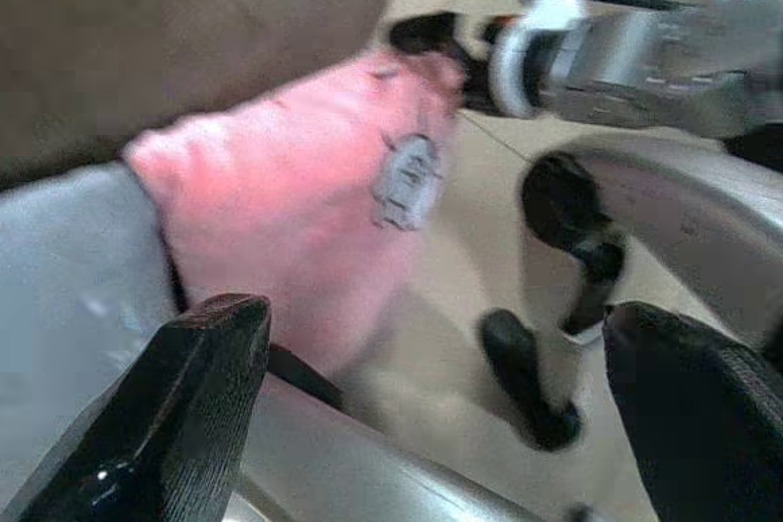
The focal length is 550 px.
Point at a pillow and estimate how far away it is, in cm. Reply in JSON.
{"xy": [294, 196], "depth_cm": 36.3}
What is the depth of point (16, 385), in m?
0.295
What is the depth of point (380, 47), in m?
0.417
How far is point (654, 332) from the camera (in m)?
0.088
